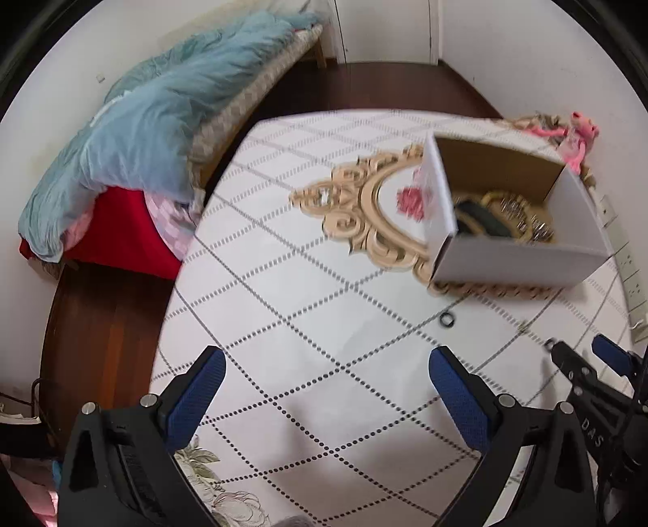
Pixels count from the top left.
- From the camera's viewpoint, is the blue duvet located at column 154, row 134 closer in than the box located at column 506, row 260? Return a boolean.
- False
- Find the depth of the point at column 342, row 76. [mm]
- 1484 mm from the camera.
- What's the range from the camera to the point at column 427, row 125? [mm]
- I'd estimate 309 mm.
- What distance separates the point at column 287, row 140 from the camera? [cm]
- 33.4 cm, roughly.
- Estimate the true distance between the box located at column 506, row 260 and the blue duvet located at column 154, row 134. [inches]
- Roughly 18.8 in in a straight line.
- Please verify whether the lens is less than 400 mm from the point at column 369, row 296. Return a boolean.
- True
